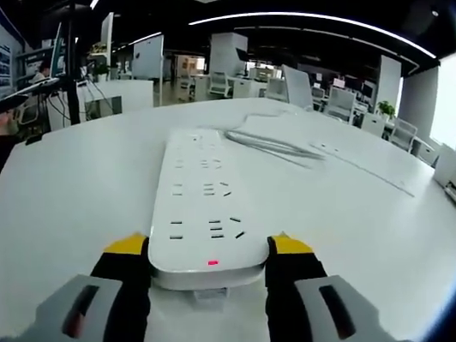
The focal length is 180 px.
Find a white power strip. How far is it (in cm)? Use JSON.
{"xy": [207, 243], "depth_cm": 8.9}
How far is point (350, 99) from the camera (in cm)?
204.3
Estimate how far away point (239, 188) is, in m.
0.140
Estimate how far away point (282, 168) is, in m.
0.254
